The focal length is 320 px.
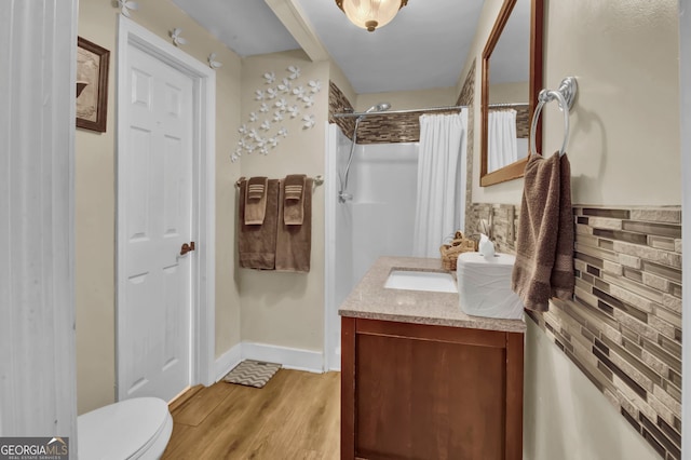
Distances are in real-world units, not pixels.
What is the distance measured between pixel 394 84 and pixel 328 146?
107 centimetres

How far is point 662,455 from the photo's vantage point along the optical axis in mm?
463

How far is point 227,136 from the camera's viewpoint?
2320 mm

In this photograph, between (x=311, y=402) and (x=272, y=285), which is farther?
(x=272, y=285)

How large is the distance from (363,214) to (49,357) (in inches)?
112

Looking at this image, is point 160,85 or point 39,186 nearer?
point 39,186

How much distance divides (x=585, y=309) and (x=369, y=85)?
2.71 meters

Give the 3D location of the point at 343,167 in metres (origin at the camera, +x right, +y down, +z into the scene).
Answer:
(-0.01, -0.53, 2.69)

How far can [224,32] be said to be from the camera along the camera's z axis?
2119 millimetres

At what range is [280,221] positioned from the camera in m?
2.33

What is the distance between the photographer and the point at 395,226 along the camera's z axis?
309cm

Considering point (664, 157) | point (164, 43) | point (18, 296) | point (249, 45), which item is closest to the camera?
point (18, 296)

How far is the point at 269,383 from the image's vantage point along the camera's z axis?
87.5 inches

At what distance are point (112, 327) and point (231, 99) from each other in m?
1.68

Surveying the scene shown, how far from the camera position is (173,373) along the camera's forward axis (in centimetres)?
202

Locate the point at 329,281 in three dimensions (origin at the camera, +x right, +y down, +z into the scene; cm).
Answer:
(-12, 38, 236)

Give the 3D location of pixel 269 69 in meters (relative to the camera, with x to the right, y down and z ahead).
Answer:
(-0.57, -1.21, 2.39)

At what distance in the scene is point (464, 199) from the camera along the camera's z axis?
2.33 metres

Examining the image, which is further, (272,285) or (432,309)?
(272,285)

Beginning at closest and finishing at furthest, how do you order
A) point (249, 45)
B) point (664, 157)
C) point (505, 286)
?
point (664, 157) < point (505, 286) < point (249, 45)

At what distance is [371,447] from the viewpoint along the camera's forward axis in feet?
3.80

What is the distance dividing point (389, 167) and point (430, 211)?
75 cm

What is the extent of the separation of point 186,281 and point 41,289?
1.91 meters
